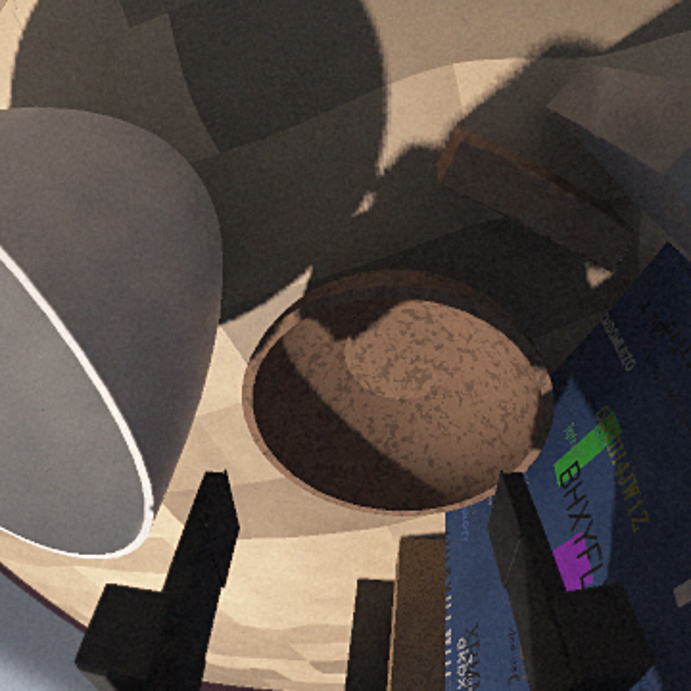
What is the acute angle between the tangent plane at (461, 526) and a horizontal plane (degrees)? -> 90 deg
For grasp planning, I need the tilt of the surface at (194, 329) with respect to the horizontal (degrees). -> 83 deg
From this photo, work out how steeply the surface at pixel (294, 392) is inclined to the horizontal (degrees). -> 52 deg
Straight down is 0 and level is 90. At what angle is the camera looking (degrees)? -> 36 deg
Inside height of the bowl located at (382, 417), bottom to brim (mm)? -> 36 millimetres
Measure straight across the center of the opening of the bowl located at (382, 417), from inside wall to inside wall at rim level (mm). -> 91 millimetres
